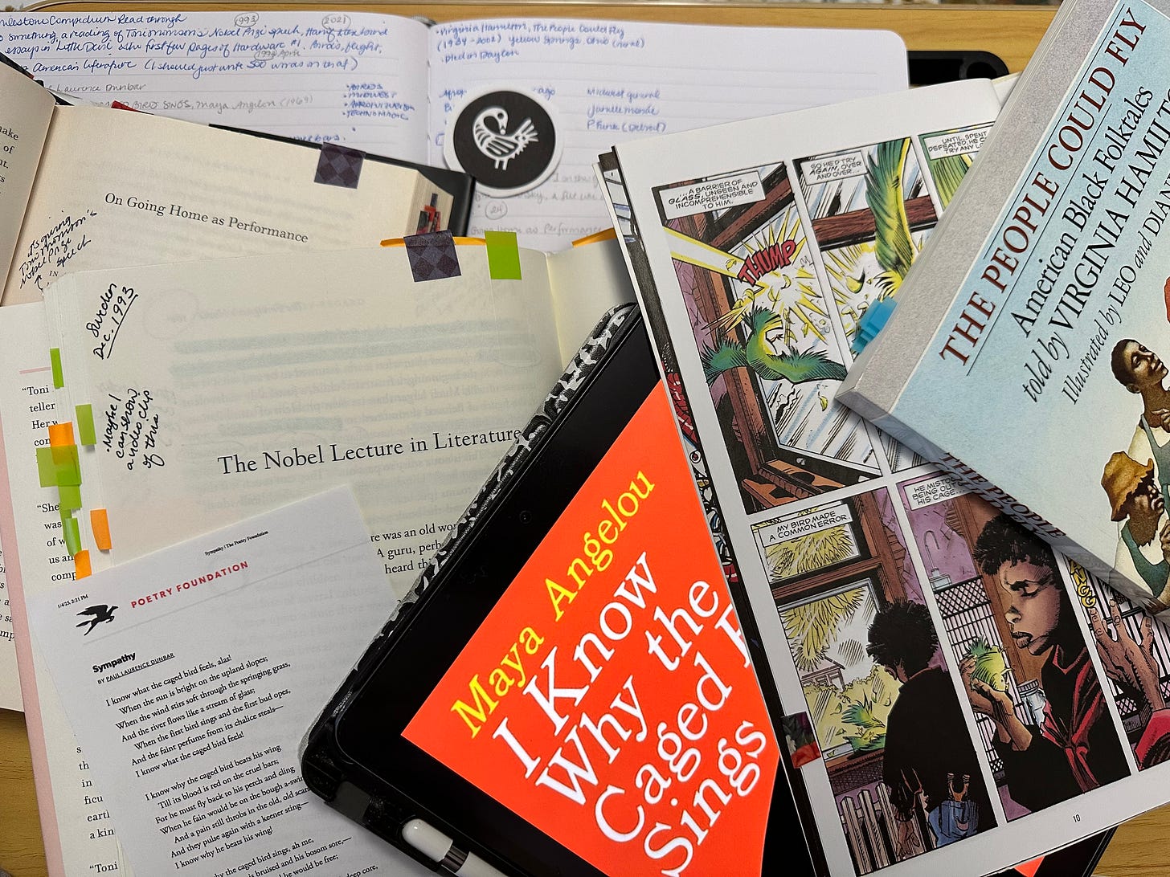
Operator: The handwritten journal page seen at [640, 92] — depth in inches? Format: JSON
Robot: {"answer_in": 13.0}
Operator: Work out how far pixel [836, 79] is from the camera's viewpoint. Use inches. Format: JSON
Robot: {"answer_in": 13.1}
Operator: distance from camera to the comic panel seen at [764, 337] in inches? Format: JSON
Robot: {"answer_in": 10.5}
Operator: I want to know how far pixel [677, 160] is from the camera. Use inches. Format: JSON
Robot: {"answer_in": 10.5}
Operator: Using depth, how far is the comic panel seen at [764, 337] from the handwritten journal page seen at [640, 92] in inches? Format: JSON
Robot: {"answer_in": 4.5}
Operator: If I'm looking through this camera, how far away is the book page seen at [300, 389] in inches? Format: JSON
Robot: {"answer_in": 10.9}
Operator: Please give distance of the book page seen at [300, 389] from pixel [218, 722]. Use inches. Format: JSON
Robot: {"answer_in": 3.8}
